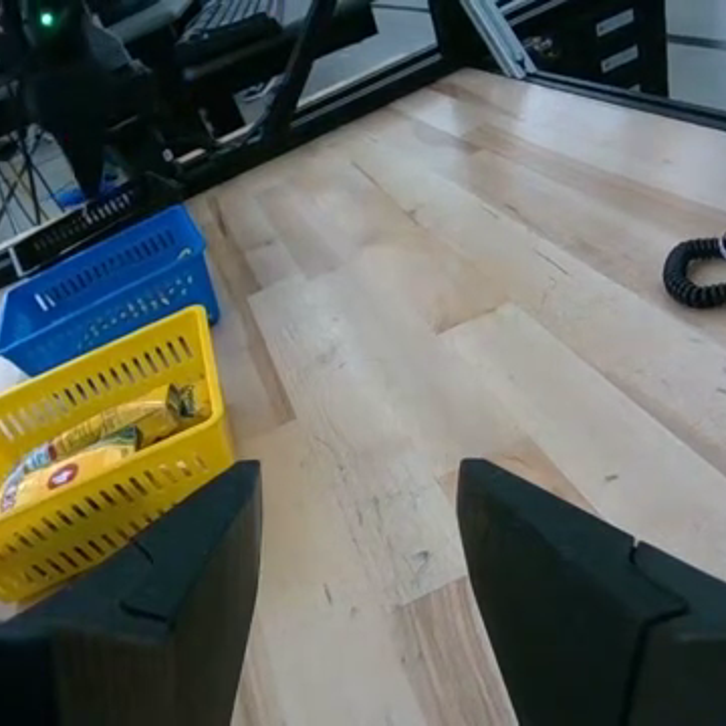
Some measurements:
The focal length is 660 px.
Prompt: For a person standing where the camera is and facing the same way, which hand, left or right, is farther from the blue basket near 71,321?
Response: right

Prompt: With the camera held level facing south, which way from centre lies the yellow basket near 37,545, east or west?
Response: east

